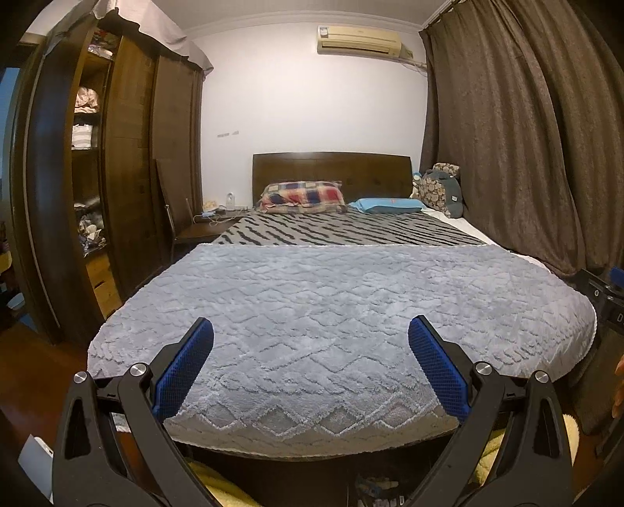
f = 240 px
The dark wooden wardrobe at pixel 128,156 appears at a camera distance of 109.1 centimeters.
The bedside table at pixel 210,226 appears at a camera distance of 171.4 centimeters.
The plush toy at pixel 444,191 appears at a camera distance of 171.0 centimeters.
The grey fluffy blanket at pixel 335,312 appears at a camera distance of 52.9 centimeters.
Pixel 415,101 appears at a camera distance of 189.6 centimeters.
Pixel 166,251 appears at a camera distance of 157.3 centimeters.
